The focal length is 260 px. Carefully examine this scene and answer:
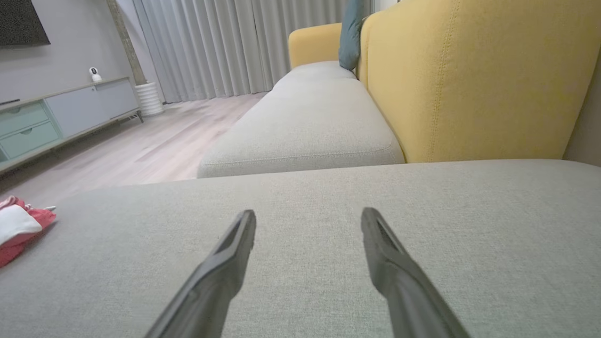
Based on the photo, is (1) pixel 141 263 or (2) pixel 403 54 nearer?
(1) pixel 141 263

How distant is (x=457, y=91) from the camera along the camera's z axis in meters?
0.510

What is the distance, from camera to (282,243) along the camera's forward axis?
295 mm

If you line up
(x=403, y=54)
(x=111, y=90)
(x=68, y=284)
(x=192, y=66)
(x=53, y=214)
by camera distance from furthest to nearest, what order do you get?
(x=192, y=66), (x=111, y=90), (x=403, y=54), (x=53, y=214), (x=68, y=284)

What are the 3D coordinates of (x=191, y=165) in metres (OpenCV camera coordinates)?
(-0.681, -0.022, 1.647)

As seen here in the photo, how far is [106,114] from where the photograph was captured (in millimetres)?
2543

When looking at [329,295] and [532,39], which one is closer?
[329,295]

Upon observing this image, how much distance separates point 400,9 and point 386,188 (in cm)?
67.4

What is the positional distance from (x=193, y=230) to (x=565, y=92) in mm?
690

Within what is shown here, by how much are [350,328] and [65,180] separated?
219.2cm

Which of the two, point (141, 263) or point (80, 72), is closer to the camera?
point (141, 263)

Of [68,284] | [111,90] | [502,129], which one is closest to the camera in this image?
[68,284]

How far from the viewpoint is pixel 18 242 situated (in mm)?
360

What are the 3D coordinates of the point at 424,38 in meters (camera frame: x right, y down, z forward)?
(0.252, -0.264, 0.552)

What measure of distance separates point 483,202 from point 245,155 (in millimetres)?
536

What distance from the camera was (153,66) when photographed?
3876mm

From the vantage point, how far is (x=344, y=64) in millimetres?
1919

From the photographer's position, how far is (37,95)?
2272 millimetres

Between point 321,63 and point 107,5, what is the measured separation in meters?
2.388

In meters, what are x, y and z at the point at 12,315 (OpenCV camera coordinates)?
(-0.319, 0.160, 0.260)

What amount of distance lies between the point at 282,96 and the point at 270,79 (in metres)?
2.718

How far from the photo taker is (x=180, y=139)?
2.182 m

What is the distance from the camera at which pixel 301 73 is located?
2053 mm
